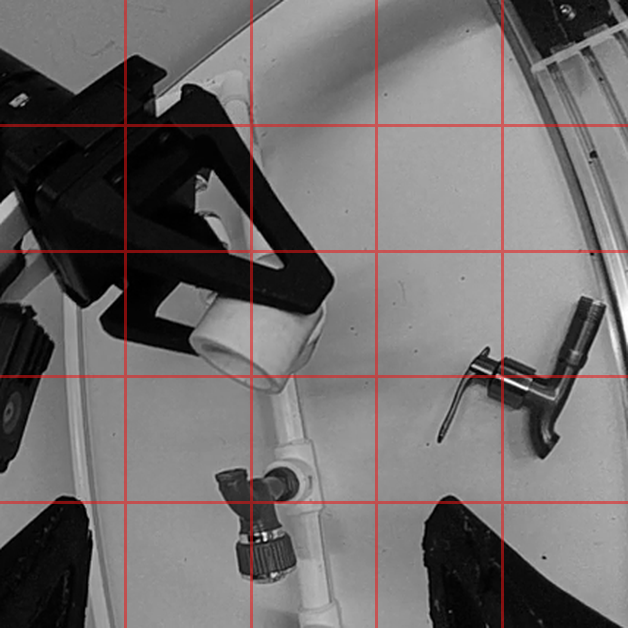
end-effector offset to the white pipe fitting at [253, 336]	left 0.1 inches, up 0.3 inches and forward 2.4 inches
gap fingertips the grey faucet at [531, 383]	10.2 inches
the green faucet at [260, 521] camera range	11.7 inches
